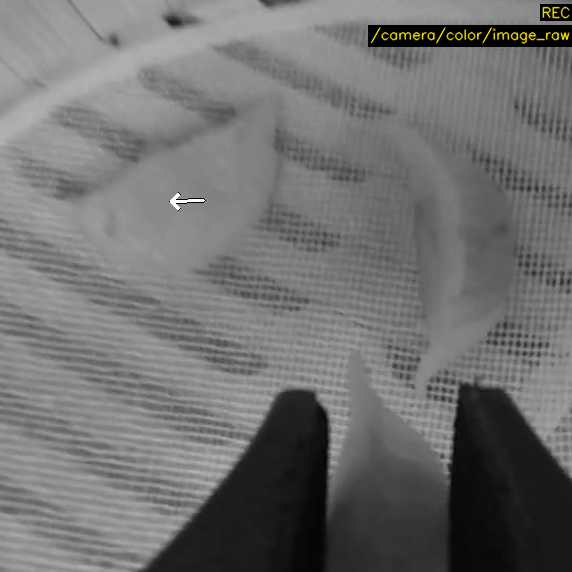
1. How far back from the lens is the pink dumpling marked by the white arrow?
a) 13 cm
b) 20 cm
b
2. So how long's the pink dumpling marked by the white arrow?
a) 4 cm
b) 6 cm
a
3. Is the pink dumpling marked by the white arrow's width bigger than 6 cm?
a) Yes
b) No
b
